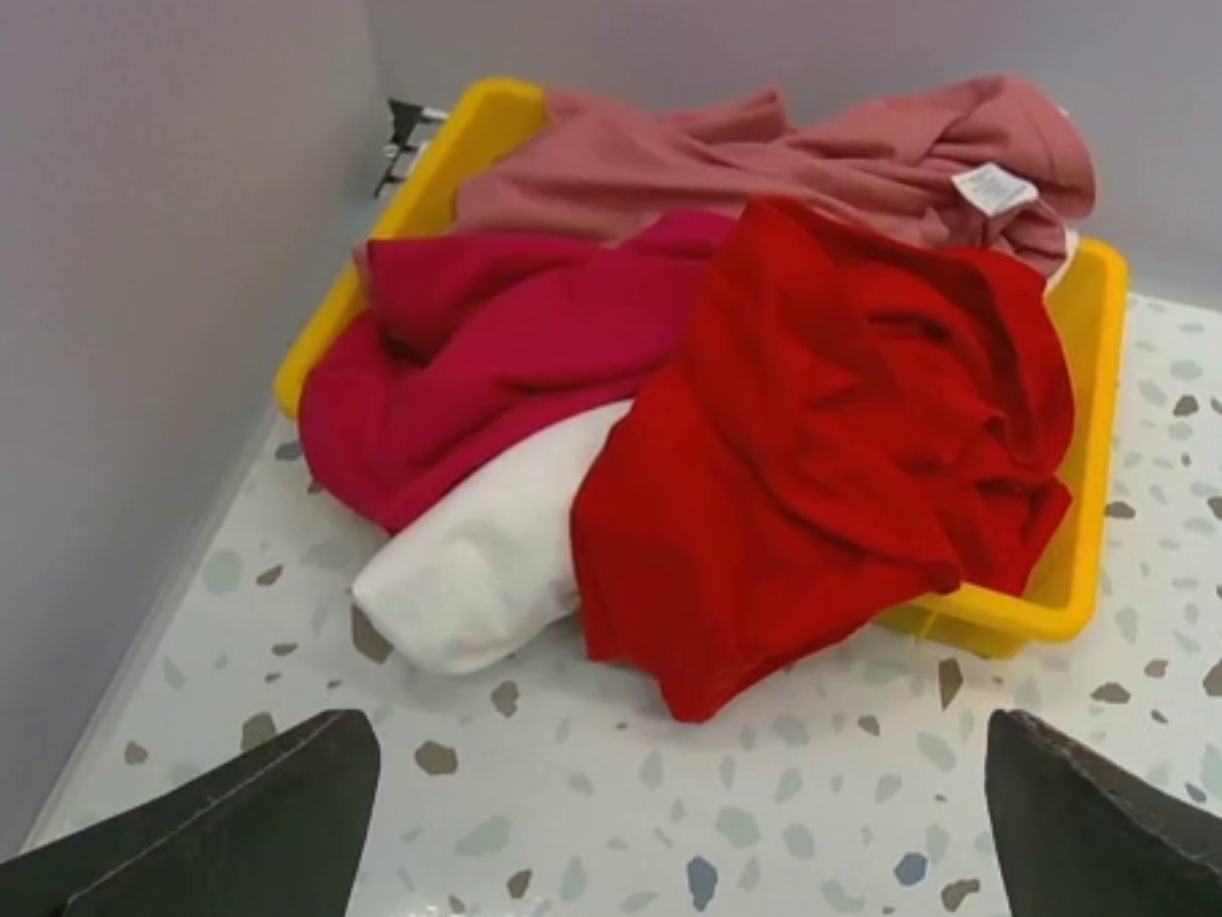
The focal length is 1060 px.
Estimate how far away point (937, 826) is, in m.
0.45
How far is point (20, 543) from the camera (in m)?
0.40
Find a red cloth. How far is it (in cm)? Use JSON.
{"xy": [845, 446], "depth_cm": 39.7}
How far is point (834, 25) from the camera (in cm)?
56.3
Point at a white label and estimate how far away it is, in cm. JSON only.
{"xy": [991, 190], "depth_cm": 49.5}
